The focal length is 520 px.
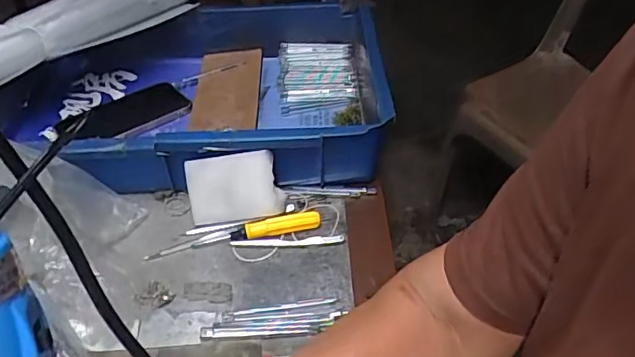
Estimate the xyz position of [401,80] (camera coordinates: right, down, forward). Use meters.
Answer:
(0.212, -0.247, 1.311)

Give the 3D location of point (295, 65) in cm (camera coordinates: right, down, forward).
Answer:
(-2.8, -14.1, 65.2)

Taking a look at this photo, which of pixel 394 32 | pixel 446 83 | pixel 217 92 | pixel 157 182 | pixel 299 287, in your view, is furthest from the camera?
pixel 446 83

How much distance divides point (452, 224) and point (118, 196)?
91.7 cm

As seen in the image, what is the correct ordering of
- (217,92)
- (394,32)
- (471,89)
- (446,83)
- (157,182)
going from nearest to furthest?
(157,182)
(217,92)
(471,89)
(394,32)
(446,83)

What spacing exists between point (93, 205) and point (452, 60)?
1.129 m

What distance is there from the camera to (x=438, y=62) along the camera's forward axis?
4.456 ft

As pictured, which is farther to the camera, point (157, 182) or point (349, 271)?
point (157, 182)

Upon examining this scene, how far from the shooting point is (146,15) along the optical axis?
597mm

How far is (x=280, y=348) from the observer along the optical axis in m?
0.396

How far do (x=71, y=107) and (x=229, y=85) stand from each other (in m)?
0.193

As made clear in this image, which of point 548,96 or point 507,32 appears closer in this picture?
point 548,96

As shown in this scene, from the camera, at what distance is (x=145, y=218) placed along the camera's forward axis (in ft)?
1.616

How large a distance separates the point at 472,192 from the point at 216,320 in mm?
860

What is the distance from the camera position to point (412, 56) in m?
1.291

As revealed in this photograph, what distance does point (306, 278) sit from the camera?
0.440 meters

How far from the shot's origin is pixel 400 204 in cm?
127.1

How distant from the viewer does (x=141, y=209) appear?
0.493m

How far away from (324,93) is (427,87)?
0.844m

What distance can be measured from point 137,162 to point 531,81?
0.833 m

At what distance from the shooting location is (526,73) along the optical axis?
40.21 inches

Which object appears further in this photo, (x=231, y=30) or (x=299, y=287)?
(x=231, y=30)

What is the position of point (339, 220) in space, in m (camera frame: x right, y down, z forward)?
(0.021, 0.039, 0.483)
